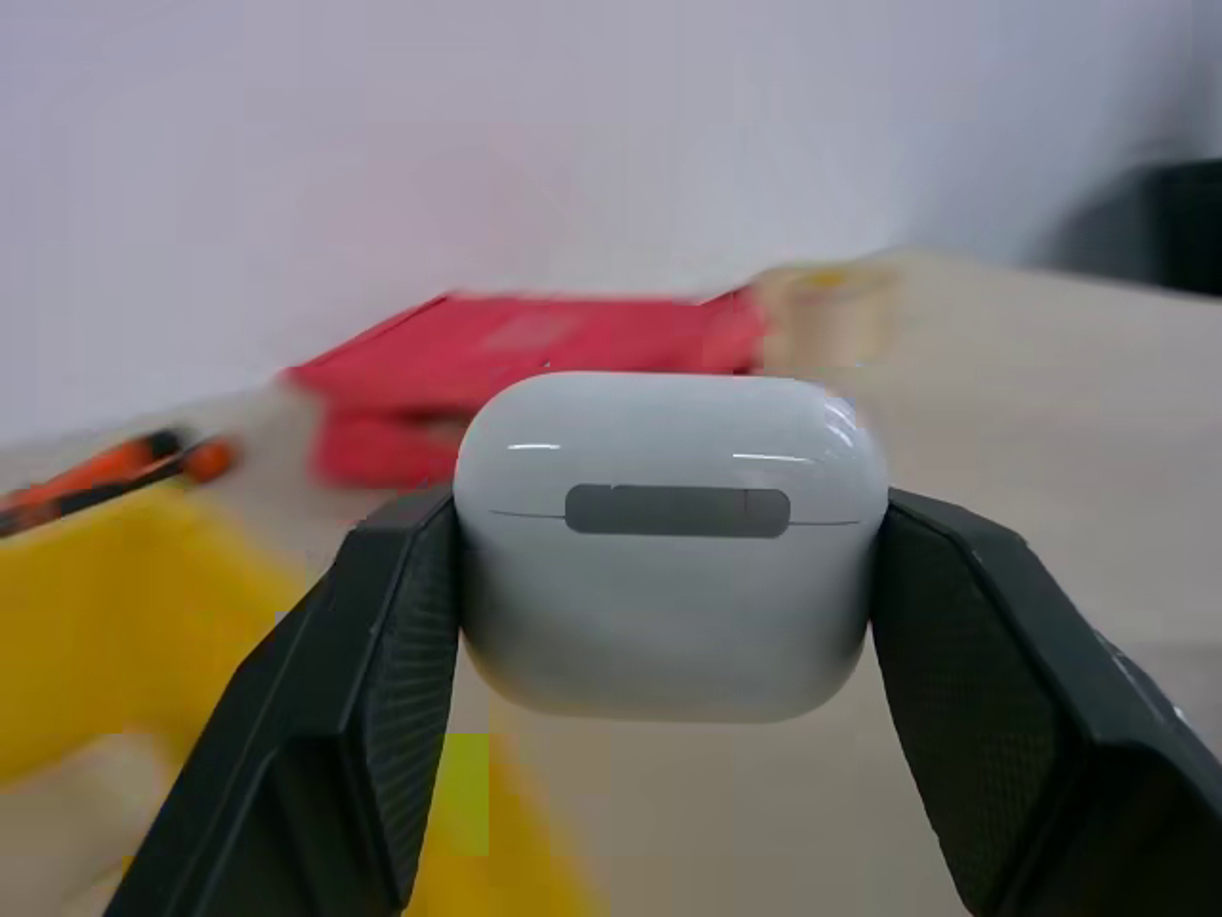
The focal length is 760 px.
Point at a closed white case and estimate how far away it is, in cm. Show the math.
Pixel: (674, 543)
Endpoints: (465, 542), (873, 553)
Span in pixels = sqrt((873 - 465)**2 + (553 - 542)**2) = 408 px
True span ~ 4.8 cm
Distance from the camera = focal length * true span / span in pixels = 760 * 4.8 / 408 = 8.9 cm
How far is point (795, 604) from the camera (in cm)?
8.7
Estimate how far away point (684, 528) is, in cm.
8.5
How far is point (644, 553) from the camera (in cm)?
8.6
